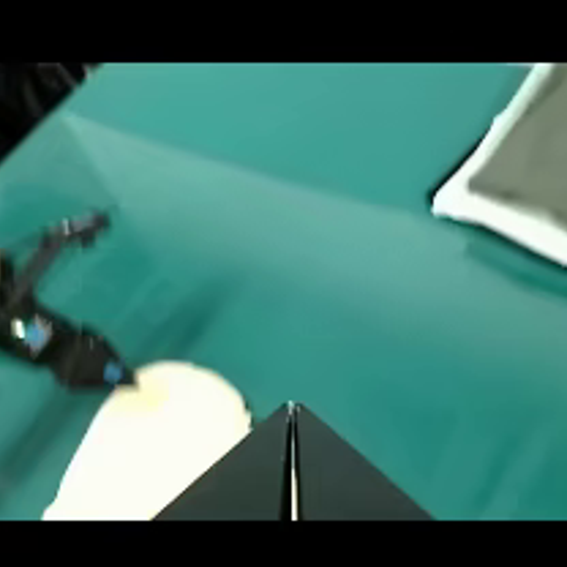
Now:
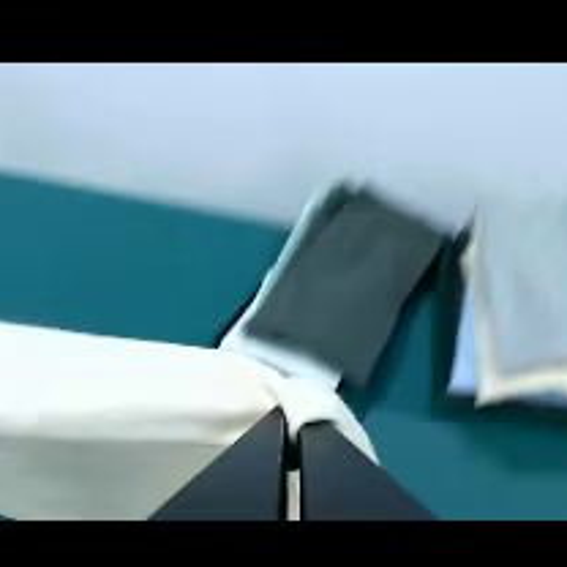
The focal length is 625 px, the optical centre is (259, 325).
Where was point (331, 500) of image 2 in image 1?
on the gripper
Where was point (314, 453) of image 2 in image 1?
on the gripper
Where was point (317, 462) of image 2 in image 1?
on the gripper
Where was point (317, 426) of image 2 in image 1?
on the gripper
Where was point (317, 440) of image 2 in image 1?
on the gripper
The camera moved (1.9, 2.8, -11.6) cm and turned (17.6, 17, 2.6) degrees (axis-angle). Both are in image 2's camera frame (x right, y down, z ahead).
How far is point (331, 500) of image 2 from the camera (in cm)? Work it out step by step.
Match in image 1: it moves with the camera, so can't triangulate
Depth by eye ≈ 11.2 cm
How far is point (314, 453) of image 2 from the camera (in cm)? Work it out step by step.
Match in image 1: it moves with the camera, so can't triangulate
Depth by eye ≈ 13.4 cm
